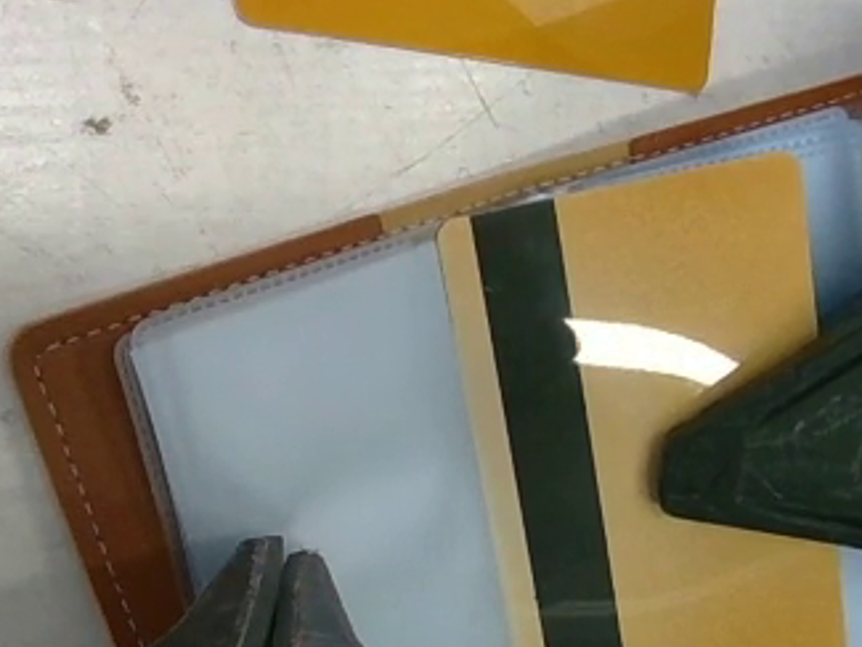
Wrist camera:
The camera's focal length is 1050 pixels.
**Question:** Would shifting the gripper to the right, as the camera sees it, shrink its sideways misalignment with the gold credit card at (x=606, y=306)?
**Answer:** Yes.

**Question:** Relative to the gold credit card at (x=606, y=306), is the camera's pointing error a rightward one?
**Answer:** No.

